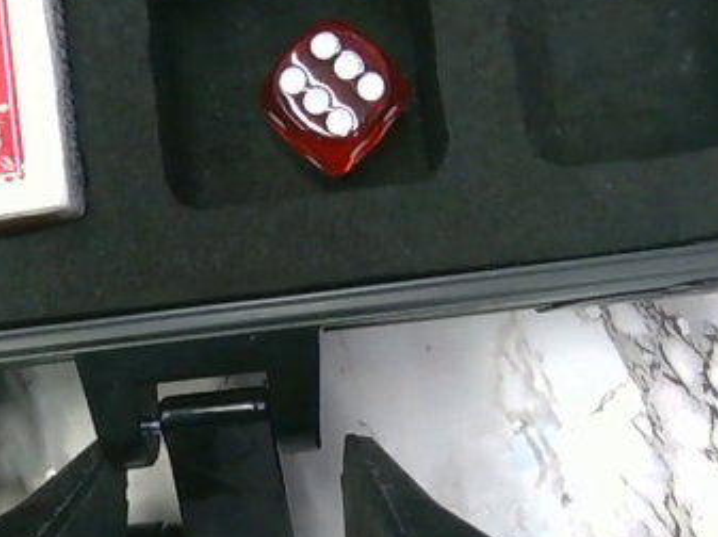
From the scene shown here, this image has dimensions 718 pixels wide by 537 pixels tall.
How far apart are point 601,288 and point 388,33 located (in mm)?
55

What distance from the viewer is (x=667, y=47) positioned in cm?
14.8

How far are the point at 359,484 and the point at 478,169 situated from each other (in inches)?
1.88

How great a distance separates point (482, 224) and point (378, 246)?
0.01m

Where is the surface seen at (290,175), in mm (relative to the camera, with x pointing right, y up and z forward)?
(-12, 15, 141)

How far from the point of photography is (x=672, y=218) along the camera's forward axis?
0.12 metres

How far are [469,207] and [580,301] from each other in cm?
2.4

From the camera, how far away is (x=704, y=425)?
0.17 meters

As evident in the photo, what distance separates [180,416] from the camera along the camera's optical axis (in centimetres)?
12.5

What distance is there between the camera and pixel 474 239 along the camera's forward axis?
12.0 cm

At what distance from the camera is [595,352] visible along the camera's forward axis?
0.564ft

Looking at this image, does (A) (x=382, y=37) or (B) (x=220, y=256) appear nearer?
(B) (x=220, y=256)

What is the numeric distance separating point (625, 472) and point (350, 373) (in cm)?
5.8

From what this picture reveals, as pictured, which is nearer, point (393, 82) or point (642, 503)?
point (393, 82)

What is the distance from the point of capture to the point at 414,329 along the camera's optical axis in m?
0.17

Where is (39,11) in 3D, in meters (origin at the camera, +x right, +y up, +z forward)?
(-0.045, 0.036, 0.116)

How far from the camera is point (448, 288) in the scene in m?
0.12

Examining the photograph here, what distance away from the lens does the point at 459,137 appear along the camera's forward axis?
12.2 cm

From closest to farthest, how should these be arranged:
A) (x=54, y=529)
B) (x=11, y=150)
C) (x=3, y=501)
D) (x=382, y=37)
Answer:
1. (x=54, y=529)
2. (x=11, y=150)
3. (x=382, y=37)
4. (x=3, y=501)

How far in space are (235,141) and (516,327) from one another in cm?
6.9

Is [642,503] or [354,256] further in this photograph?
[642,503]

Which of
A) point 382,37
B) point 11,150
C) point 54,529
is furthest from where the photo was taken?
point 382,37

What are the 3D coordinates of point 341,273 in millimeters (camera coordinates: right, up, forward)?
(-3, -1, 119)
